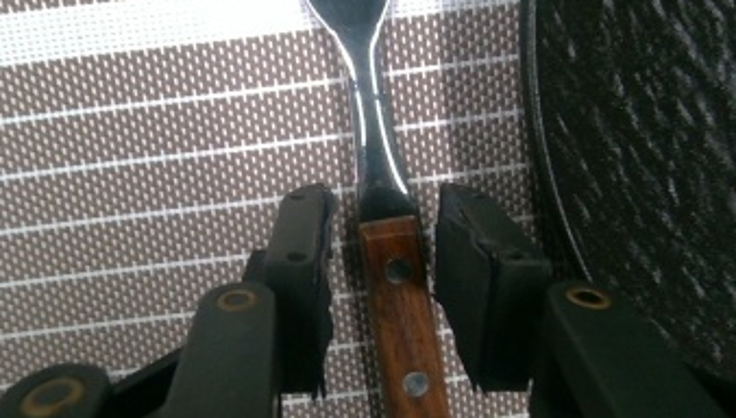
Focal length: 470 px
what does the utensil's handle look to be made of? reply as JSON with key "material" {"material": "wood"}
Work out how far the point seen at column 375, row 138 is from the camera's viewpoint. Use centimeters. 11.0
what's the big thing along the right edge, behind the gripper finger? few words dark, textured item with a curved rim
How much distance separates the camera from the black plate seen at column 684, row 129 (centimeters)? 10.6
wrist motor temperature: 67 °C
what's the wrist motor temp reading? 67 °C
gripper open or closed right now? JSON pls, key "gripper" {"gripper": "open"}
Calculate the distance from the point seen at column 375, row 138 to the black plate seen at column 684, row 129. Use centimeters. 6.7
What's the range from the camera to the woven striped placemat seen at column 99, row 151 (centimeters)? 10.5
